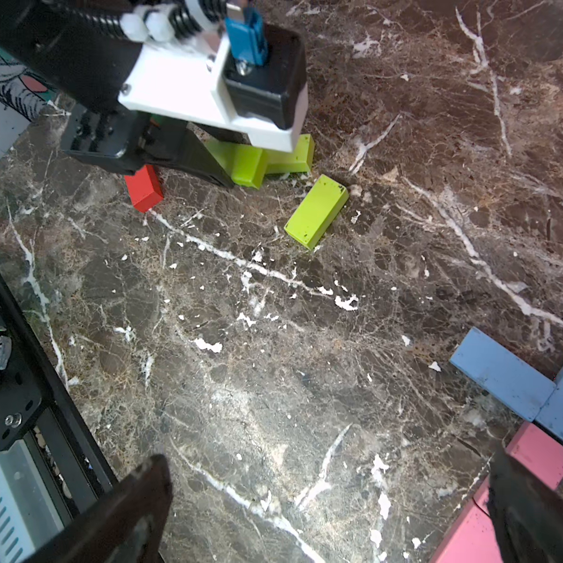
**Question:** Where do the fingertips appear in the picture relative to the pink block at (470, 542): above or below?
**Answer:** Above.

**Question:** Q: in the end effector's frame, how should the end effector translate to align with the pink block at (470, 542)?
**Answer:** Right: 8.9 centimeters / down: 13.2 centimeters.

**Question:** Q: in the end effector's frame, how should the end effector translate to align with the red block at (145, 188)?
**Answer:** Left: 20.5 centimeters / up: 2.4 centimeters.

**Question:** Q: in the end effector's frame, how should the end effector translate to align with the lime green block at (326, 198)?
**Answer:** Left: 0.2 centimeters / up: 2.9 centimeters.

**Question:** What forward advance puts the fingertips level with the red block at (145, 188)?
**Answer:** Roughly 29.7 centimeters.

